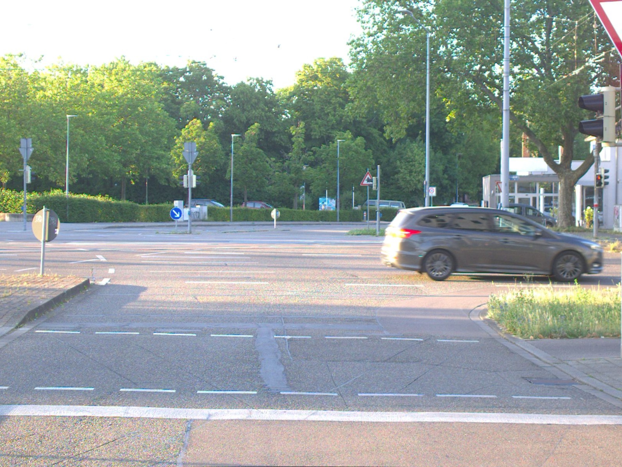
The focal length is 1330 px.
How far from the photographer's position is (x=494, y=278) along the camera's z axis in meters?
27.6

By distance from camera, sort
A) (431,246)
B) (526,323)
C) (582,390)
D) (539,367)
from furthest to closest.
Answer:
1. (431,246)
2. (526,323)
3. (539,367)
4. (582,390)

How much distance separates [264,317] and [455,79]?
49100 millimetres

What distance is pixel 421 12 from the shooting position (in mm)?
60960

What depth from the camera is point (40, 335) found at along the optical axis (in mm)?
15433

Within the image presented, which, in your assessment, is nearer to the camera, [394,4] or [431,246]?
[431,246]

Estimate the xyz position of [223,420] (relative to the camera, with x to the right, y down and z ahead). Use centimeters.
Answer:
(-65, 139, 995)

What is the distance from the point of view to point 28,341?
14.8m

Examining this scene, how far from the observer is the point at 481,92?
74469 millimetres

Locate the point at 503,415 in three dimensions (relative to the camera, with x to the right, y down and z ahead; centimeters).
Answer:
(154, 144, 1068)

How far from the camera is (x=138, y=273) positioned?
27057mm

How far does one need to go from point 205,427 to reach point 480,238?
57.6ft

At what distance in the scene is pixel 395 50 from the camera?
217 ft

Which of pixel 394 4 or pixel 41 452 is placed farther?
pixel 394 4

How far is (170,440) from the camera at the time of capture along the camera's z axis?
29.3ft

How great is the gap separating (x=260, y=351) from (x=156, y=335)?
1.83 meters

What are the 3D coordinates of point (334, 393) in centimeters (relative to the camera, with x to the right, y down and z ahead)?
(20, 138, 1161)

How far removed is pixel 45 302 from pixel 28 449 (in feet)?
32.9

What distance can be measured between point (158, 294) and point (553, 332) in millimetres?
7998

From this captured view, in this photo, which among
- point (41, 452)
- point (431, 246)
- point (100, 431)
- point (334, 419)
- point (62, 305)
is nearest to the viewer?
point (41, 452)

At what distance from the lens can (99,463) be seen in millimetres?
8224

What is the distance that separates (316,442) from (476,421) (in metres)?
1.59

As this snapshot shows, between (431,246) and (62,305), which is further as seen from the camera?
(431,246)
